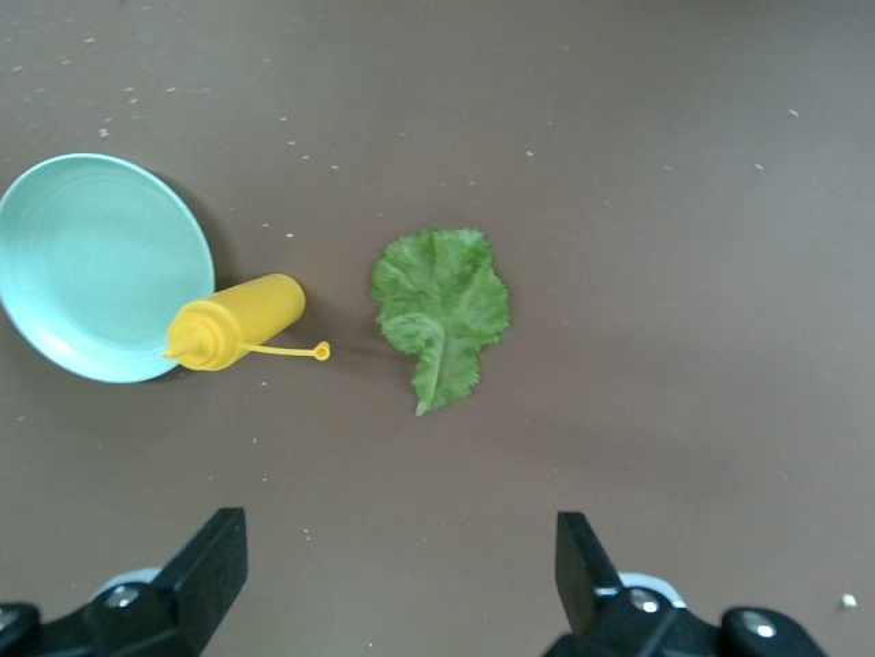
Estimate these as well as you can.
If a hook dragged the plate seen at [104, 252] horizontally until it reached the nearer side edge of the picture, would it move right or left?
=> left
To push the yellow squeeze bottle seen at [216, 329] closer to the leaf, which way in the camera image should the gripper shove it, right or left?
=> right
If the arm picks up the leaf and sets it down on the yellow squeeze bottle seen at [216, 329], is its sideways motion in the image leftward?
=> yes
In a left-to-right scan of the image, is the plate seen at [104, 252] met before or after the midpoint?
=> before
